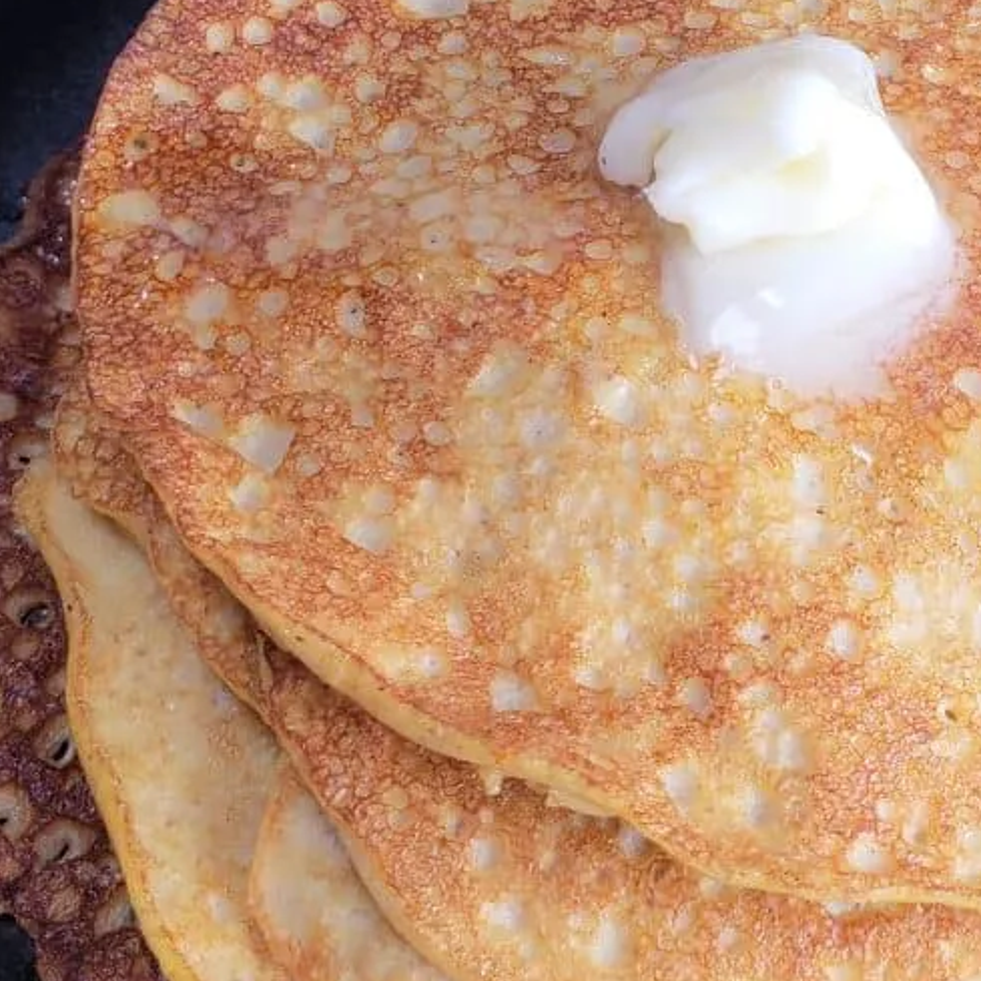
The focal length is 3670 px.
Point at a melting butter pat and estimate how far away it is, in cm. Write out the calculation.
Pixel: (787, 211)
Opposite edges: (691, 63), (881, 380)
Span in pixels = sqrt((881 - 691)**2 + (380 - 63)**2) = 370 px
True span ~ 3.0 cm
Depth = focal length * true span / span in pixels = 3670 * 3.0 / 370 = 29.8 cm
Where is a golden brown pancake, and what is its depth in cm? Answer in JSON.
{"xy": [903, 969], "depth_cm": 29.1}
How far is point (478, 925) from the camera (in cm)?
28.9
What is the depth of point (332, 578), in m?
0.291
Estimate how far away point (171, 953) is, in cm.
29.5
